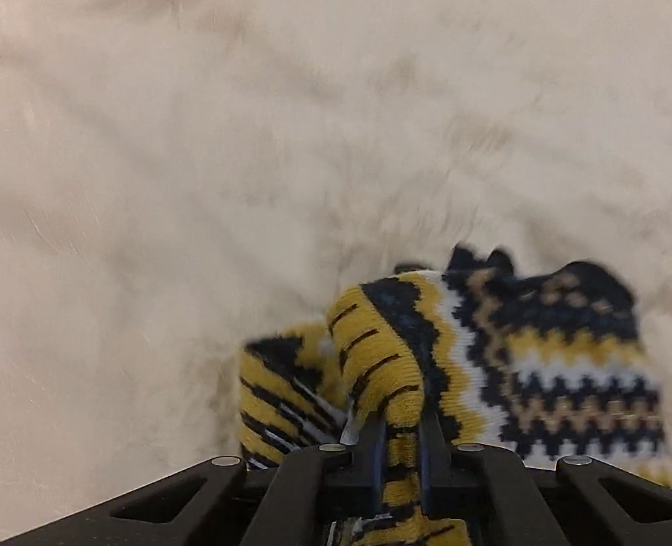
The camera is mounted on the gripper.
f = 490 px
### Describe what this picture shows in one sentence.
A black gripper is at a crumpled knit item patterned in yellow, navy, white and tan, which lies on a pale cream surface.

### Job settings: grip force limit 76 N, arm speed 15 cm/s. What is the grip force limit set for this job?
The grip force limit is 76 N.

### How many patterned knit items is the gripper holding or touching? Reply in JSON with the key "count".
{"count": 1}

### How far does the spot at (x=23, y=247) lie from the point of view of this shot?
7.9 in

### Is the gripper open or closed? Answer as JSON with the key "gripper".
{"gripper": "closed"}

